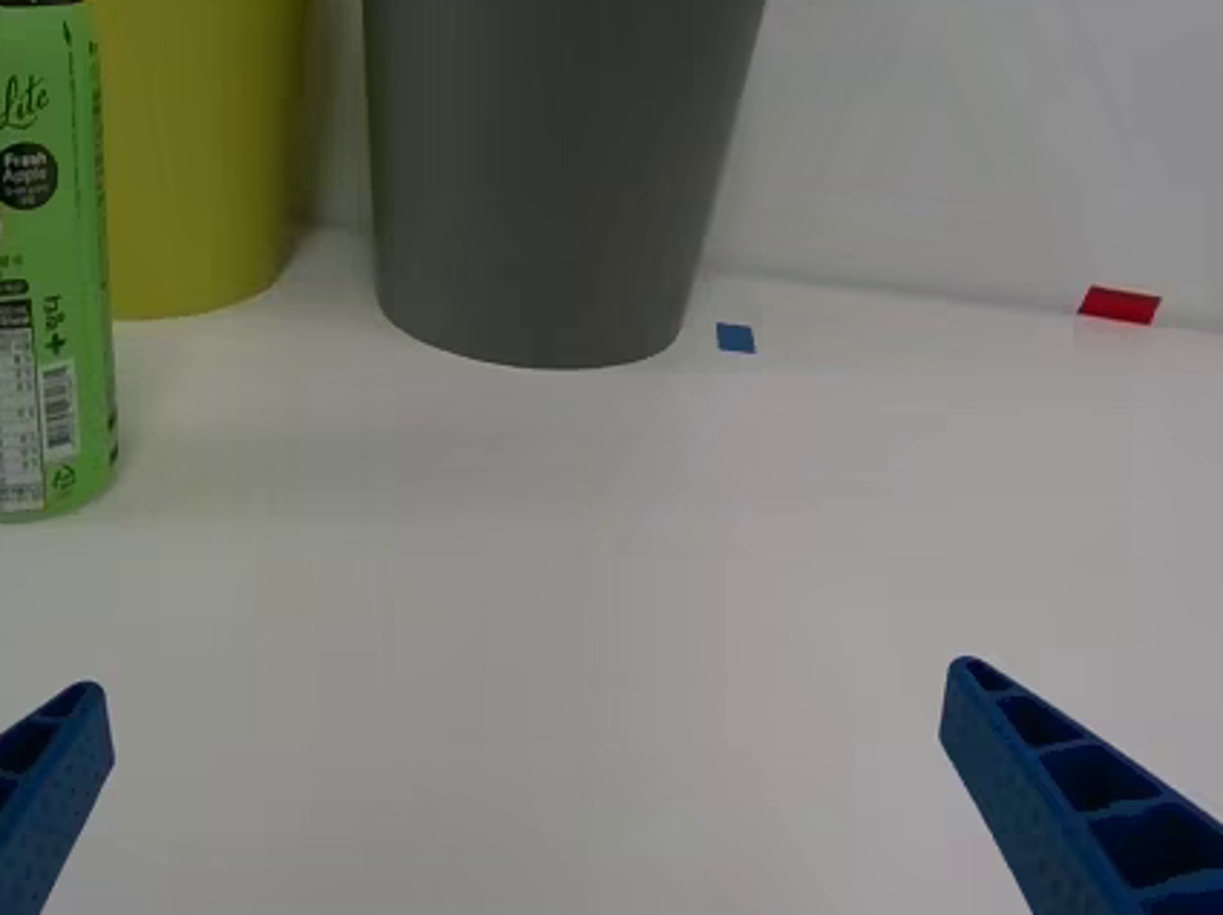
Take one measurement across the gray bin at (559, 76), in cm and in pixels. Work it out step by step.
Real size: about 16.4 cm
Opposite edges: (368, 77), (732, 114)
Size in the image = sqrt((732 - 368)^2 + (114 - 77)^2) = 366 px
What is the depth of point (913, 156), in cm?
64.6
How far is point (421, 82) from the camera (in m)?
0.479
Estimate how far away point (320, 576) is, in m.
0.357
